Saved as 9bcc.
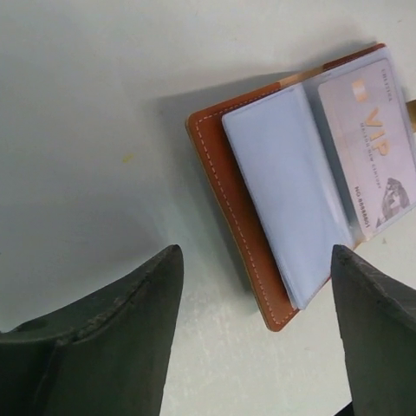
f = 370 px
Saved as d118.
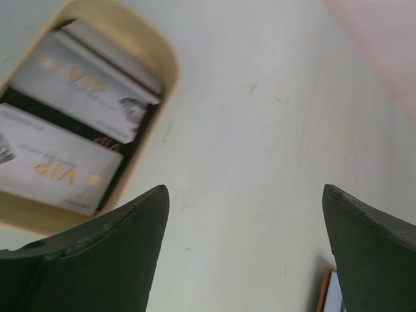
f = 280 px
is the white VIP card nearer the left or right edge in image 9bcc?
Right.
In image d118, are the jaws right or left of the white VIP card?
Right.
